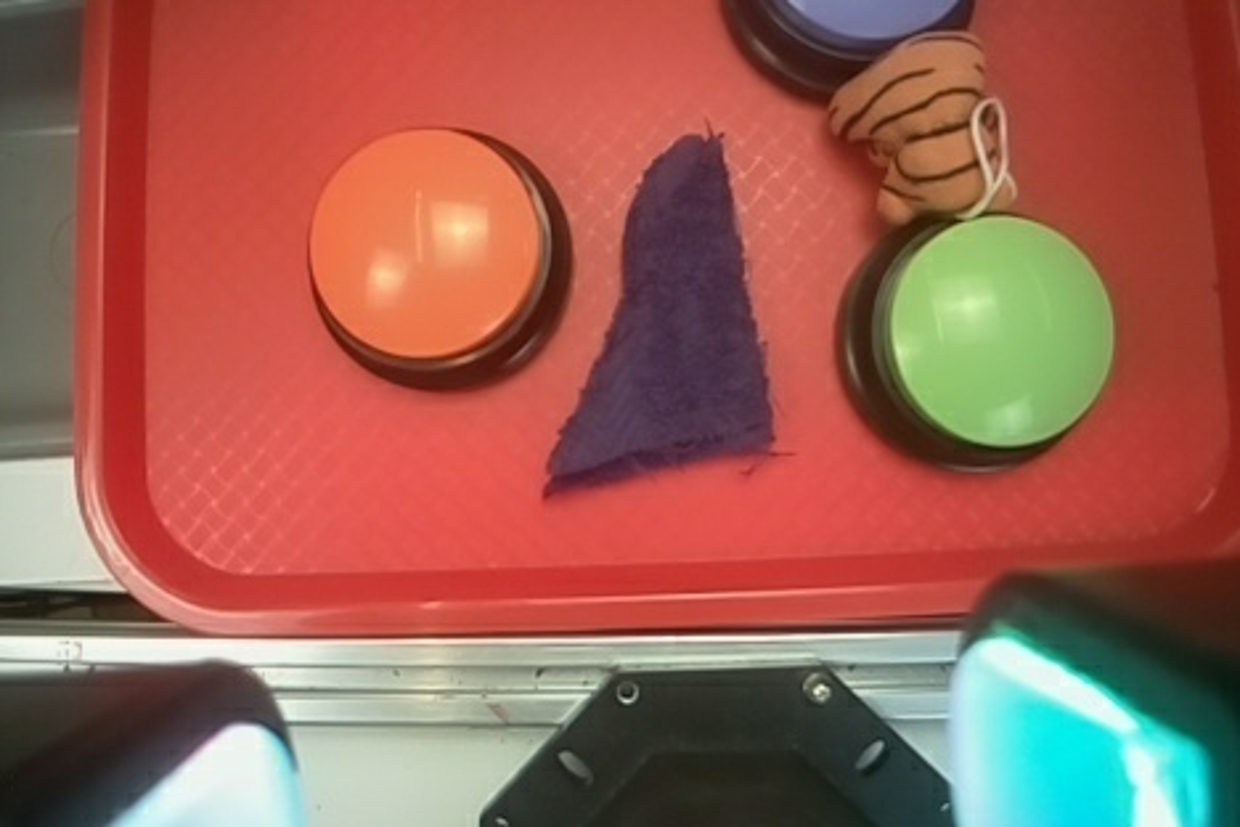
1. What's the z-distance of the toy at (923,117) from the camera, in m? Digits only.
0.260
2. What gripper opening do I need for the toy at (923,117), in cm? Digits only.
4.2
